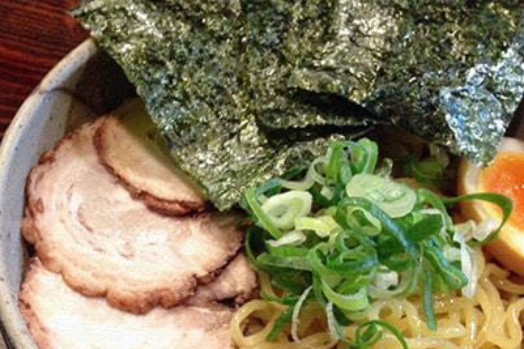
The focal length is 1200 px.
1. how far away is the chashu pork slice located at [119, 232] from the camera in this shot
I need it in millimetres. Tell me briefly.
Approximately 393mm.
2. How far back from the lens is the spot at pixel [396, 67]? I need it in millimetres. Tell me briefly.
Maybe 390mm.
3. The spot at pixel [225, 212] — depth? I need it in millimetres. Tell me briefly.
It's 391mm away.
